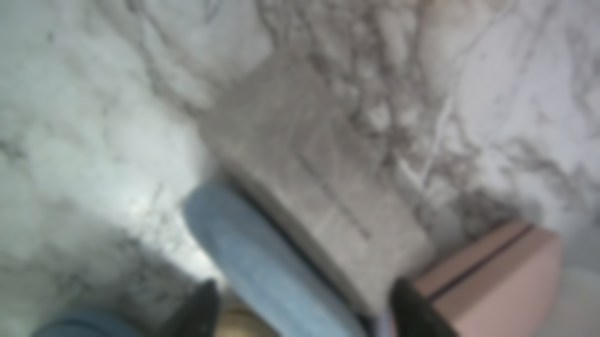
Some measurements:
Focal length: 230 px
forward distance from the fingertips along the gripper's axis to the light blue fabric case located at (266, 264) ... 0.011 m
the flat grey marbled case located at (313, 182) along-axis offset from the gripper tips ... 0.045 m
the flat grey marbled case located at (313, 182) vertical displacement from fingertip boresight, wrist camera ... 0.020 m up
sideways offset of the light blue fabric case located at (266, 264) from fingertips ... 0.015 m to the left
